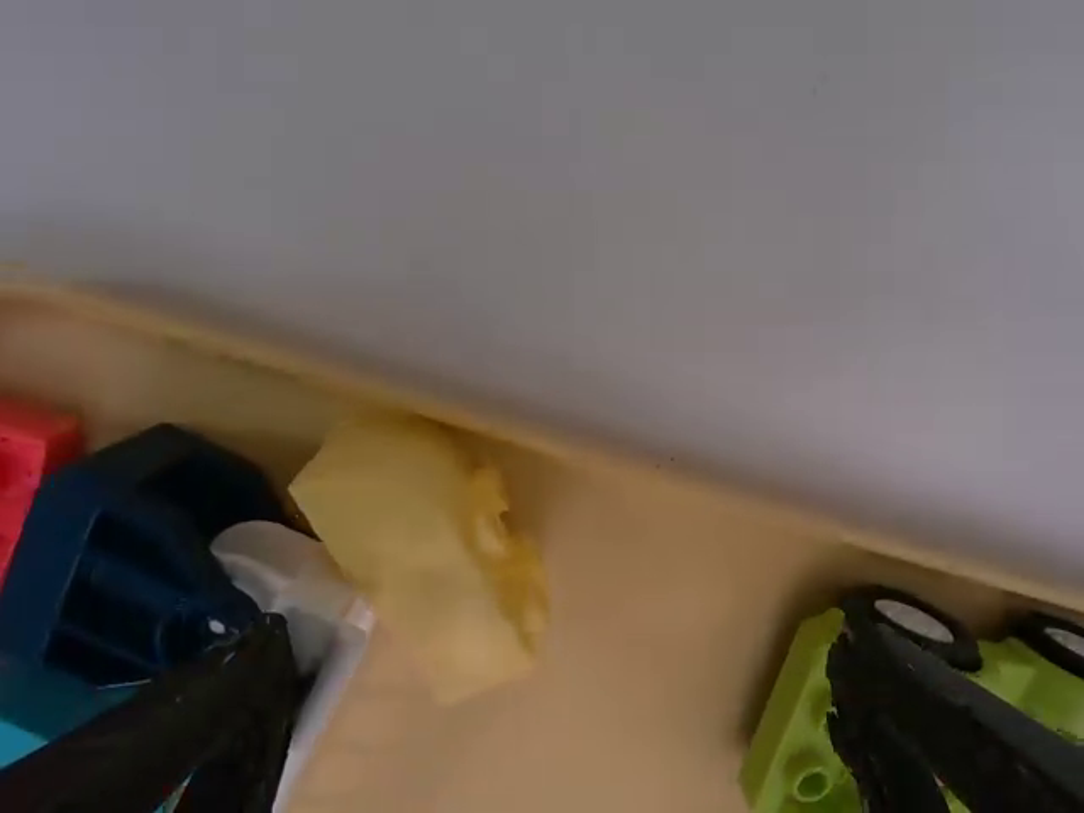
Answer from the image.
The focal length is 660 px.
Were this image turned on its side counterclockwise, would the red block at pixel (39, 439) be shown below or above the sloped yellow block at pixel (403, 512)?
below
If you widened the canvas to add room next to the sloped yellow block at pixel (403, 512) on the side away from the red block at pixel (39, 439), which edge would you extend, left or right?
right
